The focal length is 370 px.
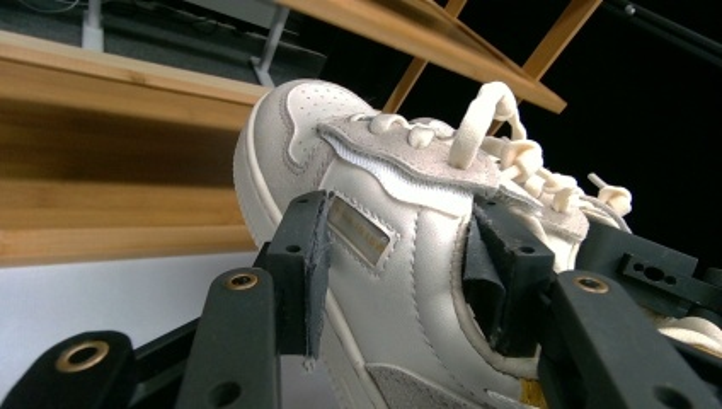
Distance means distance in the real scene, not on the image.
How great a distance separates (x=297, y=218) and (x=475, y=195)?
49mm

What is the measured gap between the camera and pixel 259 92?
0.46 m

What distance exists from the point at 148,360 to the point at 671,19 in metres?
1.24

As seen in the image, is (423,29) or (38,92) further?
(38,92)

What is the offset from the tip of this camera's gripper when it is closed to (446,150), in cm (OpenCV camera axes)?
(1.6, -2.3, 0.1)

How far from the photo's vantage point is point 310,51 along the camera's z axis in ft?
8.39

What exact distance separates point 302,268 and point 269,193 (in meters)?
0.06

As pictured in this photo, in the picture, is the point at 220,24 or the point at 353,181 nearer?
the point at 353,181

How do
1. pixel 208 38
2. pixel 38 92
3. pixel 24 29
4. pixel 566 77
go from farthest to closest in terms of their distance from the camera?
1. pixel 208 38
2. pixel 24 29
3. pixel 566 77
4. pixel 38 92

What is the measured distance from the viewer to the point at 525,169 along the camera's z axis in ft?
0.43

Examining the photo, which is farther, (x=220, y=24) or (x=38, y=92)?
(x=220, y=24)

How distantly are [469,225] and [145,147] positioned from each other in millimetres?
305

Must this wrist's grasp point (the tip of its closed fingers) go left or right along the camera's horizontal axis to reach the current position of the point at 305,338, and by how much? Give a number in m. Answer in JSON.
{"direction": "left", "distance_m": 0.022}

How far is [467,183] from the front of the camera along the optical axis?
0.10m

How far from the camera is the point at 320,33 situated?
2357 millimetres

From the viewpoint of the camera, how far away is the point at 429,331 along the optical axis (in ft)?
0.28

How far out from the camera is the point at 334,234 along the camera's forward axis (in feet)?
0.34

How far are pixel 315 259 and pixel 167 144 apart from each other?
30.1 centimetres

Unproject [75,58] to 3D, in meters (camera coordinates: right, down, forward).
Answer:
(-0.267, -0.137, 0.345)

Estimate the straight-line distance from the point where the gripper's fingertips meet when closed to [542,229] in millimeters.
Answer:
47

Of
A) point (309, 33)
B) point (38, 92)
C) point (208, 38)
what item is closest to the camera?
point (38, 92)

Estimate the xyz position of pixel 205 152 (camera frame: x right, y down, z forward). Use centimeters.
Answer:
(-14.3, -4.8, 34.2)

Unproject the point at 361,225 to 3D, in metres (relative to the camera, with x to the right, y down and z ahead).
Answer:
(0.001, 0.006, 0.097)

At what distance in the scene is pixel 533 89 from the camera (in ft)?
0.98

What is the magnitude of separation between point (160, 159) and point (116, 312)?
0.14 metres

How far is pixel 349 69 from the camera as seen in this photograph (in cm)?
162.5

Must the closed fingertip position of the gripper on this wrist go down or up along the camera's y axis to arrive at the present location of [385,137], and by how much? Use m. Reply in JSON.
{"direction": "up", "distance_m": 0.028}
